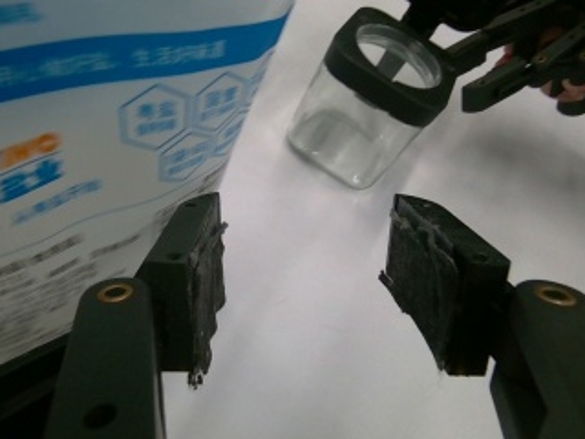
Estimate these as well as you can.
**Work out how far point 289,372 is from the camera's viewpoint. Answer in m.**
0.196 m

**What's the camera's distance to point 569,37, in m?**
0.263 m

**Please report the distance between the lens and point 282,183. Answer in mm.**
259 mm

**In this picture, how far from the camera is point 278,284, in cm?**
22.0 cm

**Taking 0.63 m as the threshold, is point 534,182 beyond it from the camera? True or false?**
False

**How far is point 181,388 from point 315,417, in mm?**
65 mm

